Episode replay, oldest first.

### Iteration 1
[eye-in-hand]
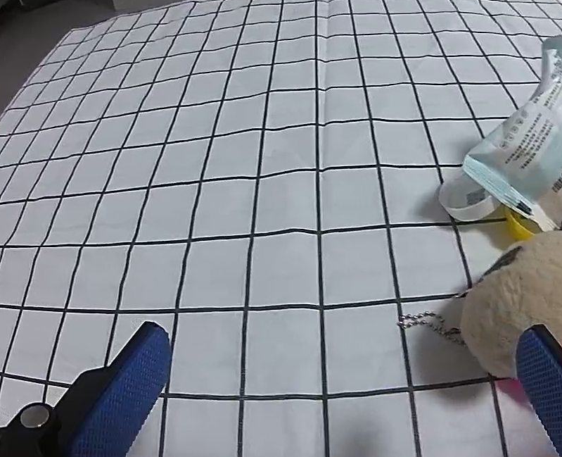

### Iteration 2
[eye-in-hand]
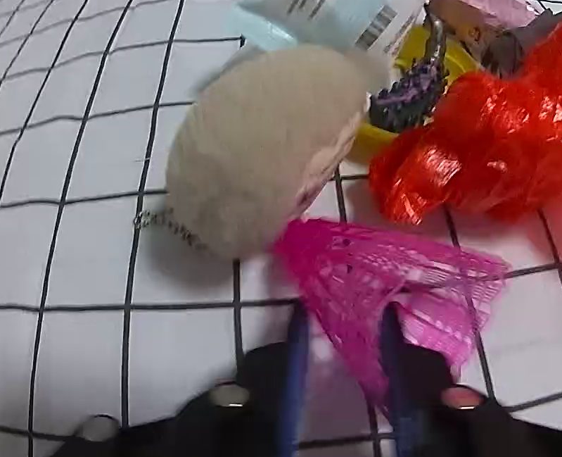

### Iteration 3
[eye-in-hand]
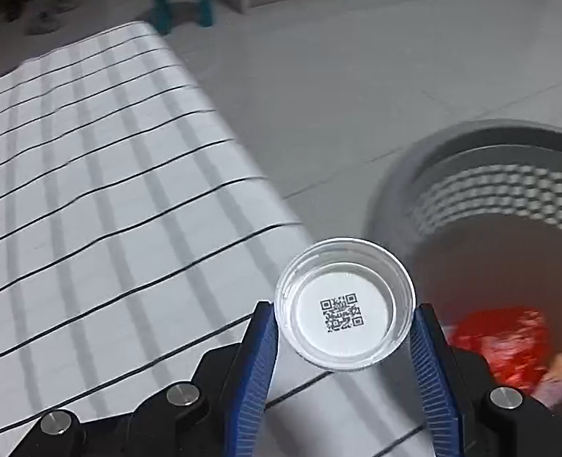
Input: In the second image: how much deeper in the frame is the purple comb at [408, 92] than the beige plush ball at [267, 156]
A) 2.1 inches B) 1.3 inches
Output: A
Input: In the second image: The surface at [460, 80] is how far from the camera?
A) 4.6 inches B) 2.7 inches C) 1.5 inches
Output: A
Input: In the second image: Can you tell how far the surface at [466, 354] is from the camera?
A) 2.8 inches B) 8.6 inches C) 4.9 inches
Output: C
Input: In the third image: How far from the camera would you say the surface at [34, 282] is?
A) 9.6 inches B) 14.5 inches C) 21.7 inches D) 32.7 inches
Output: A
